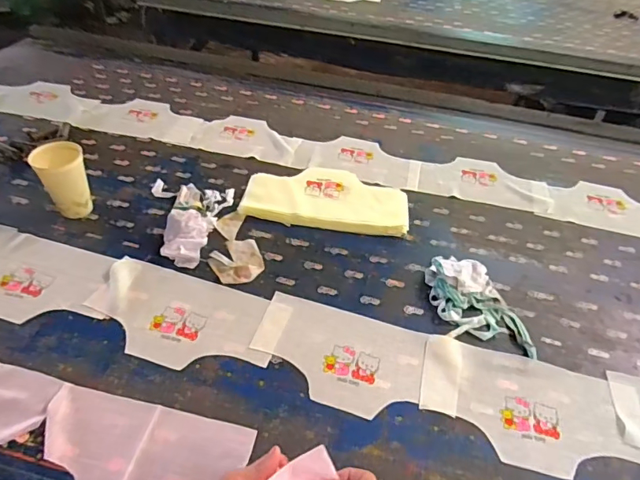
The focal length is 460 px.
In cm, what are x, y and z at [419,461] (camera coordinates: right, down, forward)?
(13.3, 29.6, 61.4)

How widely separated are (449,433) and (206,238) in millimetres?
524

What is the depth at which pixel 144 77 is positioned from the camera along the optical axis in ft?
4.372

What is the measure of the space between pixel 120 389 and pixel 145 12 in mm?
1753

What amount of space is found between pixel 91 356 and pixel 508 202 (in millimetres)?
868

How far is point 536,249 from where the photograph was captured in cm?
92.3

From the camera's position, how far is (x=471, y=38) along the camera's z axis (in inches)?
69.04

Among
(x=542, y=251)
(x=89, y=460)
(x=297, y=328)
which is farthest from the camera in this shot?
(x=542, y=251)

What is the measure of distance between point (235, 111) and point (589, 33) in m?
1.558

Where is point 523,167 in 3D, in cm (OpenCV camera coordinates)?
(50.7, -18.2, 114.7)

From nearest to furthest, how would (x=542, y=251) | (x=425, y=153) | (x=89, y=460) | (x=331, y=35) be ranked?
(x=89, y=460), (x=542, y=251), (x=425, y=153), (x=331, y=35)

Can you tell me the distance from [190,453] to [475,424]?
394 mm

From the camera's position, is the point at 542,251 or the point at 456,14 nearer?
the point at 542,251

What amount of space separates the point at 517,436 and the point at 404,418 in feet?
0.523

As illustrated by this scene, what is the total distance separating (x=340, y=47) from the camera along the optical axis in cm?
184.3

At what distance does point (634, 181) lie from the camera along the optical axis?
1115 millimetres

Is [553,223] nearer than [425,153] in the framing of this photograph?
Yes

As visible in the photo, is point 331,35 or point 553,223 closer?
point 553,223

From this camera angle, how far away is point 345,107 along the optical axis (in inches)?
50.98

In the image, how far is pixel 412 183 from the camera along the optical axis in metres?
1.046

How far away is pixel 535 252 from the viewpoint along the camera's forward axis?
915 millimetres

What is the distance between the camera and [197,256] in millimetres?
835

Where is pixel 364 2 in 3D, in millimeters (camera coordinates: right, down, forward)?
(192, -1034, 2001)
